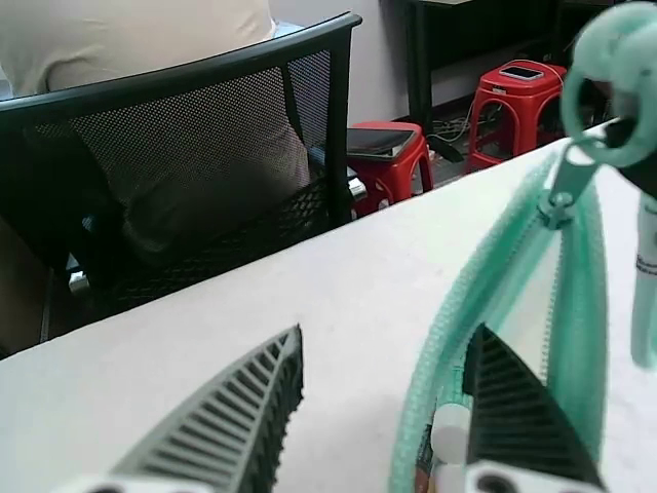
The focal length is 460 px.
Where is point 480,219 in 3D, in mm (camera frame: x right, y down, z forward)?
(150, -28, 458)

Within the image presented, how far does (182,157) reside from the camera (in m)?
0.64

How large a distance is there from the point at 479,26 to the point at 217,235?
177.1 centimetres

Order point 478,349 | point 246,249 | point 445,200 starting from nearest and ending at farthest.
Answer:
point 478,349, point 445,200, point 246,249

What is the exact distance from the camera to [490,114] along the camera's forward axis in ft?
6.10

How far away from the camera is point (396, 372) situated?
1.105ft

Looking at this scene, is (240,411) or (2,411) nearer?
(240,411)

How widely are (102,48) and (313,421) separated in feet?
1.71

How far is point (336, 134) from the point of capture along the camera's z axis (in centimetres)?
71.3

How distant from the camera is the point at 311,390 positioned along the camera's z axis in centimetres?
33.8

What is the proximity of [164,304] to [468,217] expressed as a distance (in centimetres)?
30.8

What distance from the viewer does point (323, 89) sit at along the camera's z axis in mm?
651

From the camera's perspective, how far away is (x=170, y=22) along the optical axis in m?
0.59

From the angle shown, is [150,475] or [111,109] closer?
[150,475]

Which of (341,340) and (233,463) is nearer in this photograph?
(233,463)

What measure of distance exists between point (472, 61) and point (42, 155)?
1.96 metres

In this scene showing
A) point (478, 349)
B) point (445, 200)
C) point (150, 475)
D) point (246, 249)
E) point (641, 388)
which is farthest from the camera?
point (246, 249)

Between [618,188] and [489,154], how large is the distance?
55.46 inches

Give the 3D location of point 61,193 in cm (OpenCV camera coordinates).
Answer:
(-35.5, -7.2, 61.8)

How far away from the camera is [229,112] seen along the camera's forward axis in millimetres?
620

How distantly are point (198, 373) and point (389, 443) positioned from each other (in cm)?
16.2

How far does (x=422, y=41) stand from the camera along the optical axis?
1926mm

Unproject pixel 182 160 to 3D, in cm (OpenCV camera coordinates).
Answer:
(-20.2, -12.0, 64.0)
